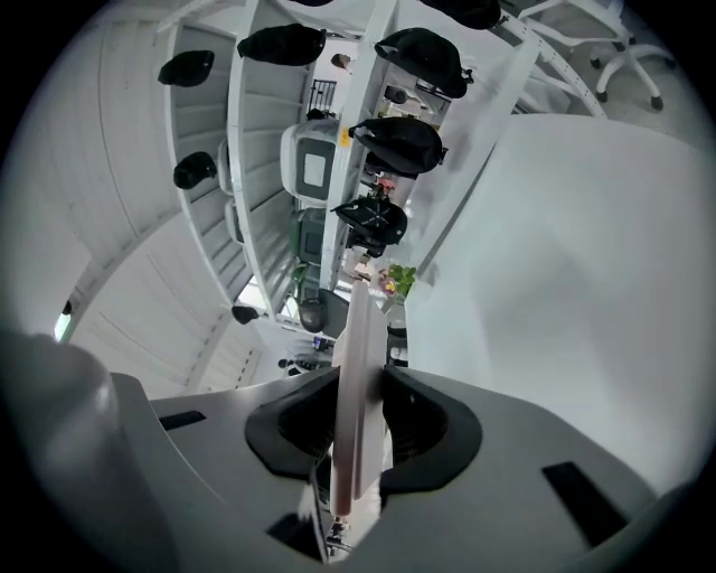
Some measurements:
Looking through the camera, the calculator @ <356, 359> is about 9.2 cm away.
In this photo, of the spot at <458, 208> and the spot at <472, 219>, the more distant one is the spot at <458, 208>.
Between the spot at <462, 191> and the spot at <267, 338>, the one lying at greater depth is the spot at <267, 338>.
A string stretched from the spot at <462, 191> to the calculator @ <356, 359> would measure 58.2 cm.
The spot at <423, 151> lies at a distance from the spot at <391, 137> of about 9.5 cm.
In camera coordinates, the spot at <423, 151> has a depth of 36.3 cm.
